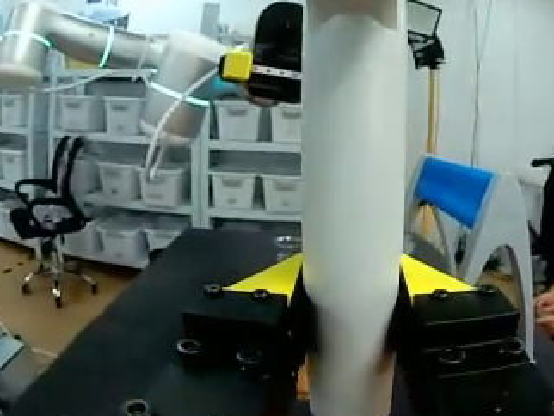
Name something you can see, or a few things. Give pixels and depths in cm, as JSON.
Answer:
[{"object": "pipette", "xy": [350, 224], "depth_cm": 8.0}]

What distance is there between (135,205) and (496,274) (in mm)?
2586

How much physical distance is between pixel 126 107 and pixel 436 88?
2.029 meters

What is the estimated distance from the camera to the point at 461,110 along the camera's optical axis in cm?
249.9

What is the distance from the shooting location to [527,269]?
0.331 m

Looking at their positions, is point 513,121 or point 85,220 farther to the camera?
point 513,121

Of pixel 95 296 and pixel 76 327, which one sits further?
pixel 95 296

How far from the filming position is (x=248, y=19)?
96.85 inches

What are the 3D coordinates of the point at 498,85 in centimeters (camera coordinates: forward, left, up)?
(245.2, -180.4, 96.1)

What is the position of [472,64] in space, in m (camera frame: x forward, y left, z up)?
(2.421, -1.544, 1.112)

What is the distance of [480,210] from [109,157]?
2.756 metres

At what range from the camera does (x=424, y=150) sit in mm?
2550

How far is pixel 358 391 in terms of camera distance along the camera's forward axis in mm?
95

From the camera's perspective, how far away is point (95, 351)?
0.442m

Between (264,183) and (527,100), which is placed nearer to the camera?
(264,183)

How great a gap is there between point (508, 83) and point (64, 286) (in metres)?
3.699

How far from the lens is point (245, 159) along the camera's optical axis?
8.256ft

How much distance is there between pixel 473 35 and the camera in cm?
237.1
